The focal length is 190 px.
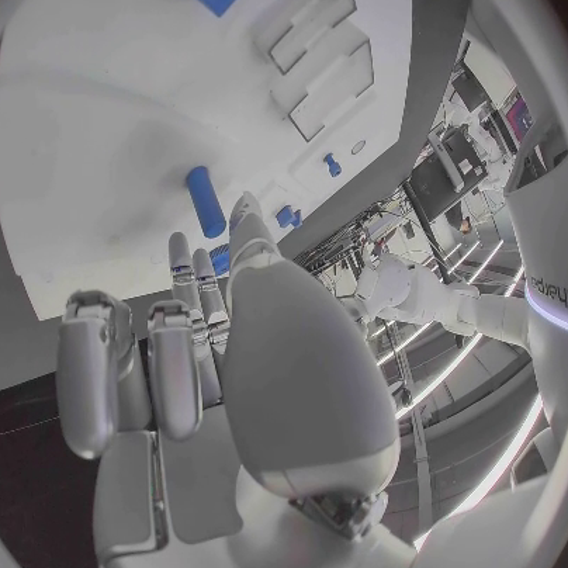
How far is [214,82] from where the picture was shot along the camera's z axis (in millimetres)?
76

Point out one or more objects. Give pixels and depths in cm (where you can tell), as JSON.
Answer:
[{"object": "peg", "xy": [203, 203], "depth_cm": 10.6}, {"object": "board", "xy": [82, 135]}]

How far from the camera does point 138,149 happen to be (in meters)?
0.077

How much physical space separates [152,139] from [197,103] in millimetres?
31

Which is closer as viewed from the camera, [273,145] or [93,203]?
[93,203]

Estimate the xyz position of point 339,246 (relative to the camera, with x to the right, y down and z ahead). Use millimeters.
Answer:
(232, -123, 770)

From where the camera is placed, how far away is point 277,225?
0.295 metres

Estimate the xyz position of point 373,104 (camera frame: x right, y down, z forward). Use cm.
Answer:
(9.8, -14.8, 15.5)

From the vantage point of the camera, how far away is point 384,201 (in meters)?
0.636

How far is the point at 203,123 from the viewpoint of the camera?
93 millimetres

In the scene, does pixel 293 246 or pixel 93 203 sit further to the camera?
pixel 293 246

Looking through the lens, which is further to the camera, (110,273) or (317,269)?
(317,269)

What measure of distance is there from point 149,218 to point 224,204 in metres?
0.075

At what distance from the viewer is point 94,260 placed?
0.367 feet

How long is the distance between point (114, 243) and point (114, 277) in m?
0.054

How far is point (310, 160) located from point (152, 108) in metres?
0.160

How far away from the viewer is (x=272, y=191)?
0.676 feet

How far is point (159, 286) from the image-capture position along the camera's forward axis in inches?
9.43
